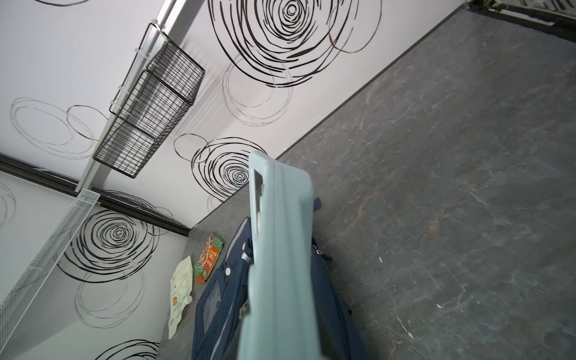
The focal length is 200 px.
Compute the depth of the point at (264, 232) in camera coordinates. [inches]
3 inches.
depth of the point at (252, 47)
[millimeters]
491 millimeters.
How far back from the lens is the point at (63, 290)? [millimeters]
614 millimeters.
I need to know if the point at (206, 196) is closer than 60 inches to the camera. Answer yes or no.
Yes.
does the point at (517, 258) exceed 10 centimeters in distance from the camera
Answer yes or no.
Yes.
